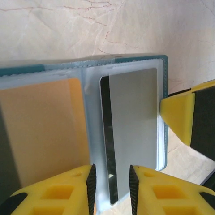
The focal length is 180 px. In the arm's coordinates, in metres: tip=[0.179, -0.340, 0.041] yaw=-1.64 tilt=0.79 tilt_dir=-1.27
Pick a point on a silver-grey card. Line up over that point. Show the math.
Silver-grey card: pixel (134, 116)
Spot straight below the gripper: (90, 161)
Gap right in the picture ≈ 0.041 m
Gap up in the picture ≈ 0.021 m
Picture right, in the arm's axes = (cos(yaw), sin(yaw)) = (cos(-1.64), sin(-1.64)) = (-0.069, -0.998)
Picture up, in the arm's axes = (-sin(yaw), cos(yaw)) = (0.998, -0.069)
Move = gap right × picture right + gap up × picture up = 0.041 × (-0.069, -0.998) + 0.021 × (0.998, -0.069) = (0.018, -0.042) m
New position = tip + move = (0.179, -0.340) + (0.018, -0.042) = (0.197, -0.382) m
Length of the move = √(0.018² + (-0.042)²) = 0.046 m
Lined up already (within 0.02 m)? 0.046 ≥ 0.02, so no
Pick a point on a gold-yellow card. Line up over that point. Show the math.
Gold-yellow card: pixel (43, 130)
Spot straight below the gripper: (90, 161)
Gap right in the picture ≈ -0.028 m
Gap up in the picture ≈ 0.027 m
Picture right, in the arm's axes = (cos(yaw), sin(yaw)) = (cos(-1.64), sin(-1.64)) = (-0.069, -0.998)
Picture up, in the arm's axes = (-sin(yaw), cos(yaw)) = (0.998, -0.069)
Move = gap right × picture right + gap up × picture up = -0.028 × (-0.069, -0.998) + 0.027 × (0.998, -0.069) = (0.029, 0.026) m
New position = tip + move = (0.179, -0.340) + (0.029, 0.026) = (0.208, -0.314) m
Length of the move = √(0.029² + 0.026²) = 0.039 m
Lined up already (within 0.02 m)? 0.039 ≥ 0.02, so no
